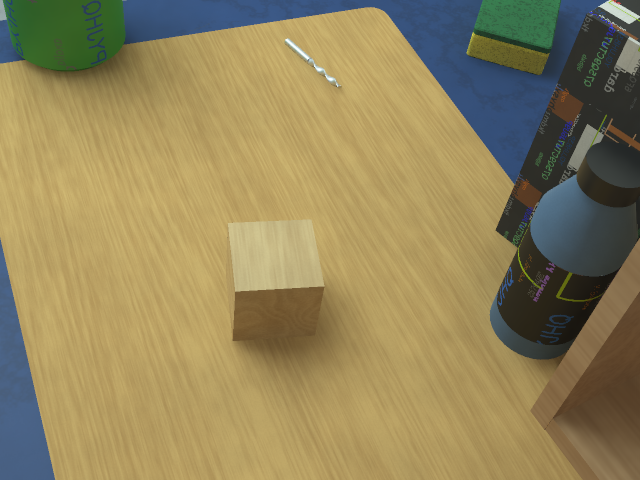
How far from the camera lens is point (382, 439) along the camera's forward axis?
413 mm

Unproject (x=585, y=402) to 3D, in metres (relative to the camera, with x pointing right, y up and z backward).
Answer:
(0.138, -0.085, -0.426)

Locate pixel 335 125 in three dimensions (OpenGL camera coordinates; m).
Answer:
(0.011, 0.078, -0.561)

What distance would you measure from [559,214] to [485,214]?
133 millimetres

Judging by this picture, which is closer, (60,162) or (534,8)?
(60,162)

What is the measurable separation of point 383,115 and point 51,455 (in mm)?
315

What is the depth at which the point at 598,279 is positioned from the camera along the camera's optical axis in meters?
0.400

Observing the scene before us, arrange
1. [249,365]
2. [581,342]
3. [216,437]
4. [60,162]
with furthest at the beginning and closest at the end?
[60,162], [249,365], [216,437], [581,342]

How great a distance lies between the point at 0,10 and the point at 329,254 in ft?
4.900

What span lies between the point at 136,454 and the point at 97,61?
0.290 m

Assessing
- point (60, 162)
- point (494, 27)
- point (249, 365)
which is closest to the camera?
point (249, 365)

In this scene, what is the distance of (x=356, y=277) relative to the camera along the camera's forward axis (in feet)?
1.568

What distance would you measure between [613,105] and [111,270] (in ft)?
0.924

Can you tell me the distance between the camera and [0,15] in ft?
5.618

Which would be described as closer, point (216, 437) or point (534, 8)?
point (216, 437)

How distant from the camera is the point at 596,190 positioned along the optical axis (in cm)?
37.1

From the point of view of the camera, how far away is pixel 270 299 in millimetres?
416

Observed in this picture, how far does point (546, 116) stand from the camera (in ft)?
1.442

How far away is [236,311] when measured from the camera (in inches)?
16.52

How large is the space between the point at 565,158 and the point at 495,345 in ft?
0.360

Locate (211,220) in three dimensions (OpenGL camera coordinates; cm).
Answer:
(-6.5, 1.2, -49.4)

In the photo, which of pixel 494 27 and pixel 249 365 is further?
pixel 494 27

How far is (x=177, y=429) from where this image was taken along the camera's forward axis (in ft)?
1.326
